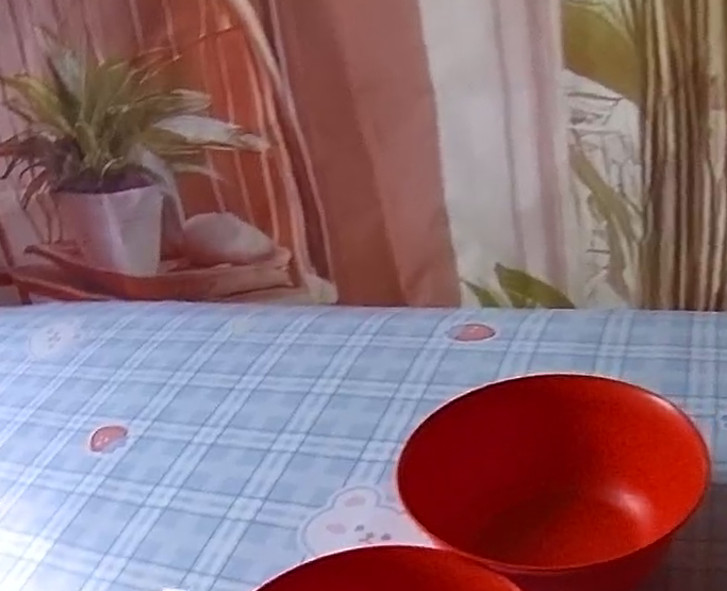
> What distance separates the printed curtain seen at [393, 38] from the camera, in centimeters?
54.9
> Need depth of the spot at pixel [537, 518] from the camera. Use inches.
13.0
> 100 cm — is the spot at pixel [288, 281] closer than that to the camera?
Yes
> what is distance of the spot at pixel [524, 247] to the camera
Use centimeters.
58.9
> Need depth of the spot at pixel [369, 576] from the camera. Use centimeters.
27.0
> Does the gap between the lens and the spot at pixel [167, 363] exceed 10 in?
Yes
